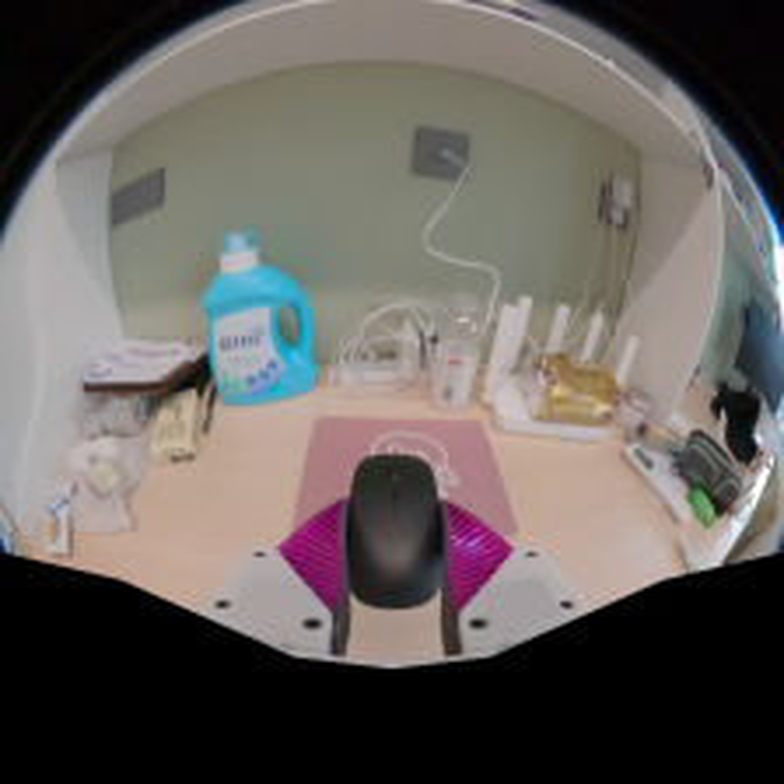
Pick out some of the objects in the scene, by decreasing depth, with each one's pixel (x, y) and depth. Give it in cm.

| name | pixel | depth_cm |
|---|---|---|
| white power strip | [379, 369] | 54.1 |
| white wifi router | [512, 393] | 49.2 |
| blue detergent bottle | [250, 362] | 43.4 |
| clear plastic bottle | [456, 358] | 43.3 |
| gold snack package | [561, 390] | 42.0 |
| pink mouse pad | [463, 463] | 40.5 |

